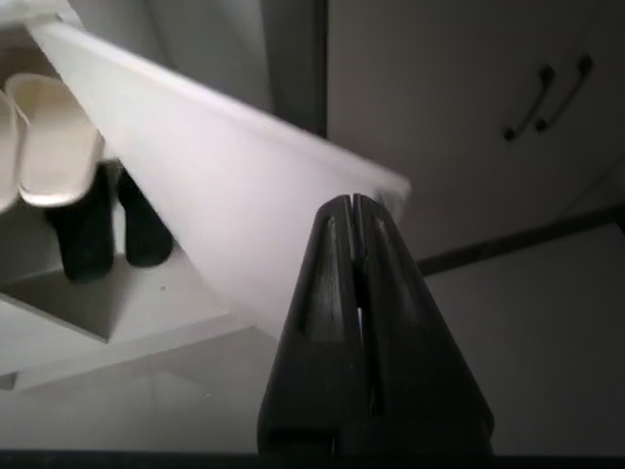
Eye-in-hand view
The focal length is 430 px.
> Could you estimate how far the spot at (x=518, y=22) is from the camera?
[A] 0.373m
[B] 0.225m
A
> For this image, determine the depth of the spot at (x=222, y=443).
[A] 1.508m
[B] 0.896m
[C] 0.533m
B
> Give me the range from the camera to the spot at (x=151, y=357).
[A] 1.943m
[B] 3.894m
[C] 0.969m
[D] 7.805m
C
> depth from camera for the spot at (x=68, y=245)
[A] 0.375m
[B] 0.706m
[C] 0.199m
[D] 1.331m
B
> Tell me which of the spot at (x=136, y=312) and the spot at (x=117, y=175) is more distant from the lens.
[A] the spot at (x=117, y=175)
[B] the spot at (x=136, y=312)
B
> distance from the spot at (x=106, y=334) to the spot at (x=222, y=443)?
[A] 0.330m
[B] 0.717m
A
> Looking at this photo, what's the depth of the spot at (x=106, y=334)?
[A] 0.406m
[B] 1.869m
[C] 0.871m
C
